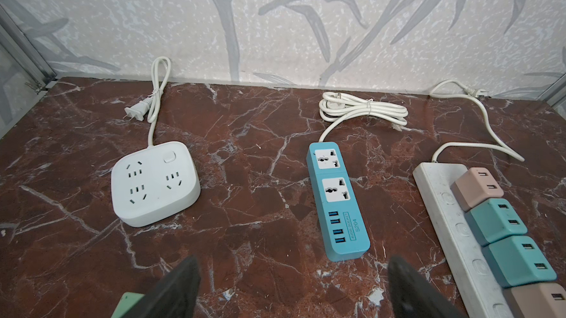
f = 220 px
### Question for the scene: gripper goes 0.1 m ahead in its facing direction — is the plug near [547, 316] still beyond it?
No.

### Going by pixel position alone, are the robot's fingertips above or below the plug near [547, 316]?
Above.

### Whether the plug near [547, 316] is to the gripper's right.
Yes.

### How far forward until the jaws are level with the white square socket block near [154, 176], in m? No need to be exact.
~0.18 m.

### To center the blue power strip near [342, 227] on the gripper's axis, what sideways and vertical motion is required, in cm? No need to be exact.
6 cm to the right, then 12 cm down.

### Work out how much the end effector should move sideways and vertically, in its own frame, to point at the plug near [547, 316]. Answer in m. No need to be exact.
0.24 m to the right, then 0.14 m down.

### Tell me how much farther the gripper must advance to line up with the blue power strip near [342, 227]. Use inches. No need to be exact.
~5 in.

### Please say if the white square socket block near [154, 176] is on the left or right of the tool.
Left.

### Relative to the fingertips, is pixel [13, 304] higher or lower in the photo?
Lower.

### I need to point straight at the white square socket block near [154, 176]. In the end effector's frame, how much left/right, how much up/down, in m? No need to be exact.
0.18 m to the left, then 0.08 m down.

